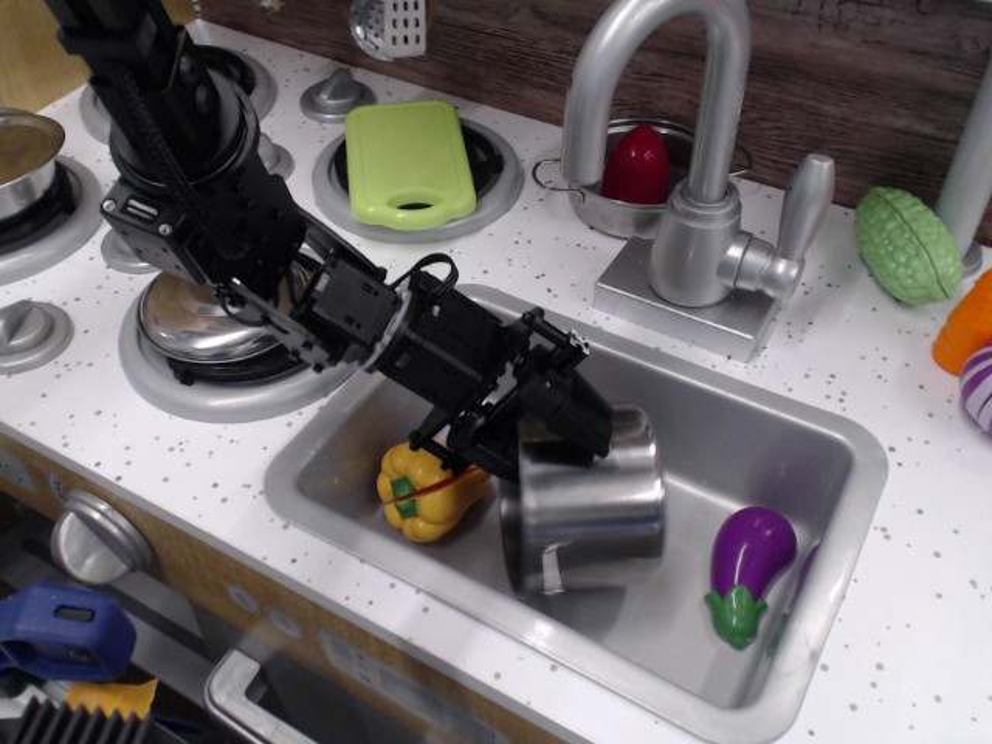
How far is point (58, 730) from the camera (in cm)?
25.5
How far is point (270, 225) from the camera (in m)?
0.35
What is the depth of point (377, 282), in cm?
39.5
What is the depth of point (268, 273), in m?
0.37
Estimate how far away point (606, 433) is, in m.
0.41
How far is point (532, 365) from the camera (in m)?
0.40
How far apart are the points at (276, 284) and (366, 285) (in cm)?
3.7
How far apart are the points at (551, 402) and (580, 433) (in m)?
0.02
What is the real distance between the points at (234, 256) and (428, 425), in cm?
13.2
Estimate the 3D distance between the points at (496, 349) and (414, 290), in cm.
4.4
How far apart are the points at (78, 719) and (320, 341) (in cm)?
17.5
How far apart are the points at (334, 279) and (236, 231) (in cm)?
6.0
